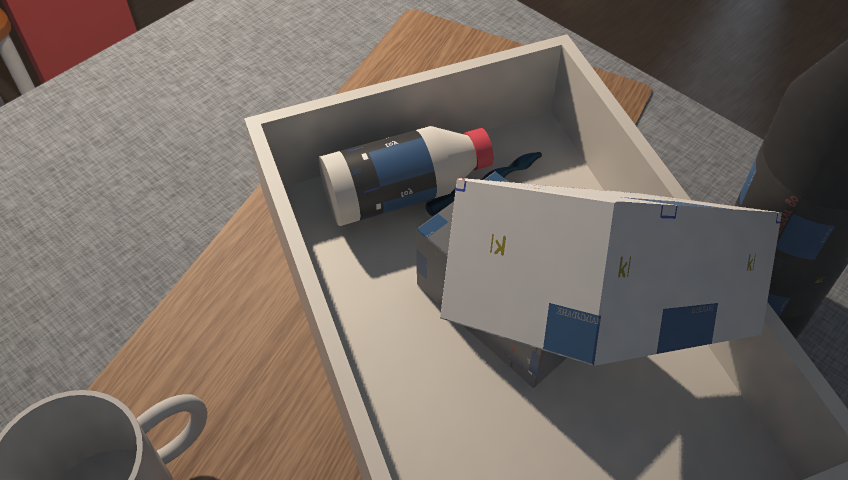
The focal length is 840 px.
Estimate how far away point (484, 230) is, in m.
0.40
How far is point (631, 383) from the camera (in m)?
0.56
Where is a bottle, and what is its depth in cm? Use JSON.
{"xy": [400, 171], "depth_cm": 60.7}
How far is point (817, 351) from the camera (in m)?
0.58
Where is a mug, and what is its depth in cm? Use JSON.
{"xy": [94, 438], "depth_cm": 51.5}
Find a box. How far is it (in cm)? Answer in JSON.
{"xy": [605, 269], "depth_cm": 35.2}
